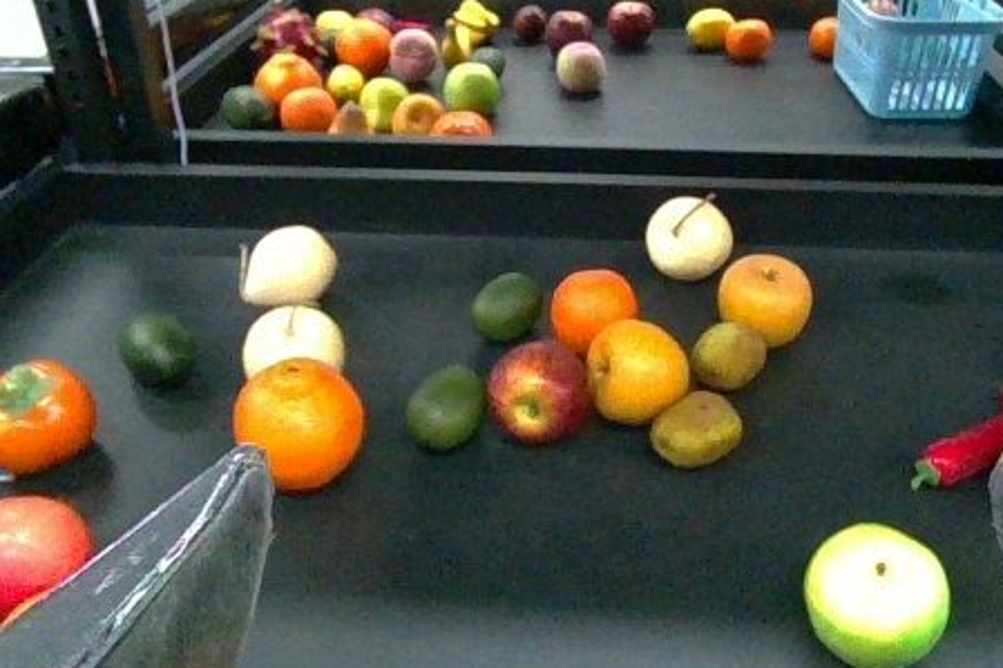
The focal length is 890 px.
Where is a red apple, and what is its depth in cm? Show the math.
Location: (541, 392)
Edges: (489, 405), (587, 380)
Apparent size = √((587 − 489)² + (405 − 380)²) = 101 px
True size ≈ 8.0 cm
Depth = focal length × true size / apparent size = 890 × 8.0 / 101 = 70.5 cm
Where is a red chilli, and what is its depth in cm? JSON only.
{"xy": [966, 445], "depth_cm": 67.9}
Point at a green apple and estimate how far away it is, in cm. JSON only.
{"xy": [876, 595], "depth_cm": 52.4}
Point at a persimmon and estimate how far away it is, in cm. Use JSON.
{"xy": [30, 412], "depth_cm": 67.1}
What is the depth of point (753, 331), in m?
0.81
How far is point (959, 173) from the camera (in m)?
1.09
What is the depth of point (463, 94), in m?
1.36
